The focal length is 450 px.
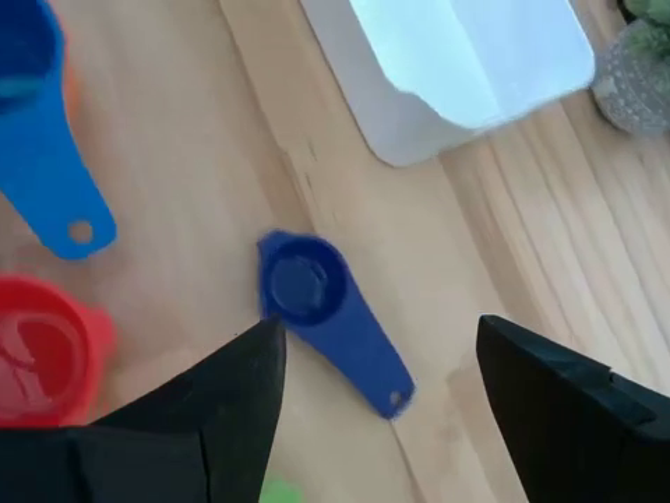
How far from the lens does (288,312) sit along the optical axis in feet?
0.867

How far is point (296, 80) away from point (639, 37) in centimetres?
25.7

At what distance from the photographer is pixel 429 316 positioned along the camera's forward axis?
30.8 cm

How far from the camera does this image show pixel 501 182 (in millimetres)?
351

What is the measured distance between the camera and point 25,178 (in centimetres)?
19.4

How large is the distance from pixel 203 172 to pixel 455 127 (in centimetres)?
15.1

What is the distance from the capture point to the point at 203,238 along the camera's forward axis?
0.878 feet

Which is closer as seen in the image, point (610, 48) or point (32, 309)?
point (32, 309)

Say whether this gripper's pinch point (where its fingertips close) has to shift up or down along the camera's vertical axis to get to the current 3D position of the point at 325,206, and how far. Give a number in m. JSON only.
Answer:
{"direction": "up", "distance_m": 0.049}

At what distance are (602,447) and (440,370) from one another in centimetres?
24.8

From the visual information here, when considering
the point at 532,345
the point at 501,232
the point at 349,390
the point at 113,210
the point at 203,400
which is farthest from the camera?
the point at 501,232

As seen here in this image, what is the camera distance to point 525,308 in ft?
1.103

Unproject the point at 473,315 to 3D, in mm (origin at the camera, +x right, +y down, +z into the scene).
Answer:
(99, 45, 320)

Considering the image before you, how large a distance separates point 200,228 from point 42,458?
0.242m

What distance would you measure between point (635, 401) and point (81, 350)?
0.241 meters

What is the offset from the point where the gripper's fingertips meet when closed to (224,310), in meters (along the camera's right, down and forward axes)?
(-0.077, 0.015, 0.154)

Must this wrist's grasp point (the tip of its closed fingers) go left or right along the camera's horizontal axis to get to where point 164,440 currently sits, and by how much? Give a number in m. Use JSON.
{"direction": "left", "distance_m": 0.032}

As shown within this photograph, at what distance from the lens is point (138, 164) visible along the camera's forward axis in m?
0.264

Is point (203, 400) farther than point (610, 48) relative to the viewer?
No

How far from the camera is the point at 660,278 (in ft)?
1.292

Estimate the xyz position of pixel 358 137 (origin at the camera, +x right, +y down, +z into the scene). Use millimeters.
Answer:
(16, -80, 317)

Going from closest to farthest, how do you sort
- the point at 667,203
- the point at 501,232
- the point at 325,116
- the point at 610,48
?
the point at 325,116 → the point at 501,232 → the point at 610,48 → the point at 667,203

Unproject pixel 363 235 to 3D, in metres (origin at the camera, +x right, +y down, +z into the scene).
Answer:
(0.019, -0.011, 0.303)

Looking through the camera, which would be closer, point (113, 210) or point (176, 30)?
point (113, 210)

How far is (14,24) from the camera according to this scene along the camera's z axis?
0.797ft

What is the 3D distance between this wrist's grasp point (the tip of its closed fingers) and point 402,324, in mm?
195

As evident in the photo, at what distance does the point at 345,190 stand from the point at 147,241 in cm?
12.8
